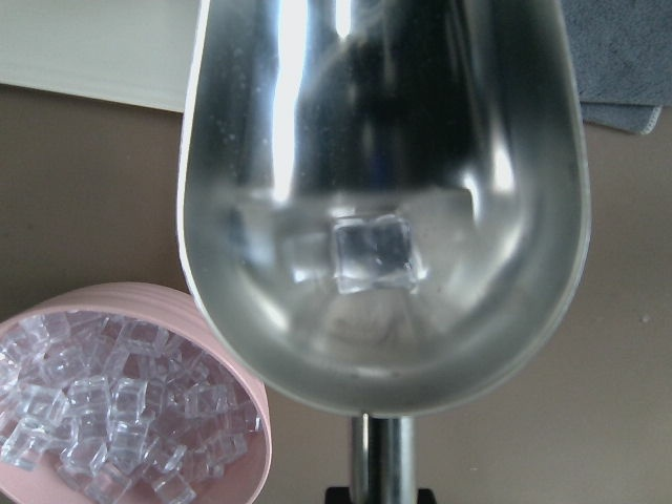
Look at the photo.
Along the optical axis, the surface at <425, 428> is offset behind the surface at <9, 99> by 11 cm.
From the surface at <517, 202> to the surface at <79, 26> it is 28 cm.
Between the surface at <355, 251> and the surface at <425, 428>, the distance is 33 cm.
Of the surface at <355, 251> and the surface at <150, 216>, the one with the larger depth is the surface at <150, 216>.
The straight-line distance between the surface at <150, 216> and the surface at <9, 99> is 11 cm.
